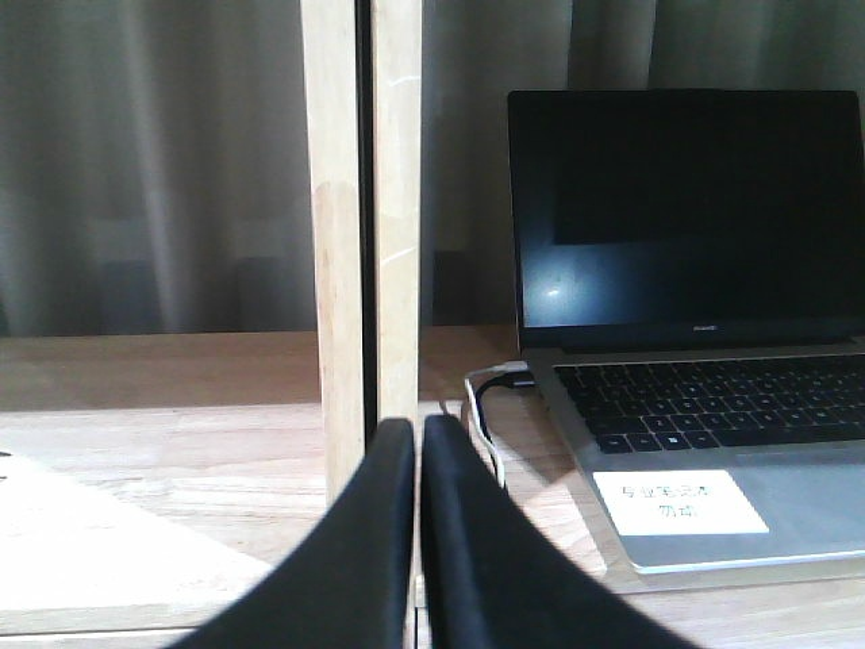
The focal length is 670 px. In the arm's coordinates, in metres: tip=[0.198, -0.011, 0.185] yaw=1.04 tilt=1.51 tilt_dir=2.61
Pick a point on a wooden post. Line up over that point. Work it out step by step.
Wooden post: pixel (398, 203)
Where the gripper would land: (416, 461)
Error right in the picture ≈ -0.005 m
Error up in the picture ≈ 0.156 m
Picture right, in the arm's axes = (cos(yaw), sin(yaw)) = (cos(1.04), sin(1.04)) = (0.506, 0.862)
Picture up, in the arm's axes = (-sin(yaw), cos(yaw)) = (-0.862, 0.506)
Move = error right * picture right + error up * picture up = -0.005 * (0.506, 0.862) + 0.156 * (-0.862, 0.506) = (-0.137, 0.075) m
Goal = tip + move = (0.198, -0.011) + (-0.137, 0.075) = (0.061, 0.064) m
Length of the move = sqrt((-0.137)^2 + 0.075^2) = 0.156 m
Lined up before moving (within 0.02 m)? 0.156 >= 0.02, so no
